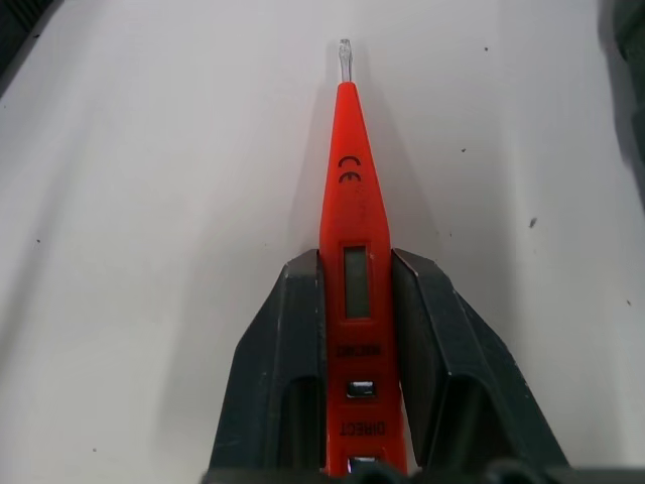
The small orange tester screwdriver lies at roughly 87 mm from the camera.
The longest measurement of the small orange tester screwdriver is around 90 mm.
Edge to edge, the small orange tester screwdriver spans 15 mm.
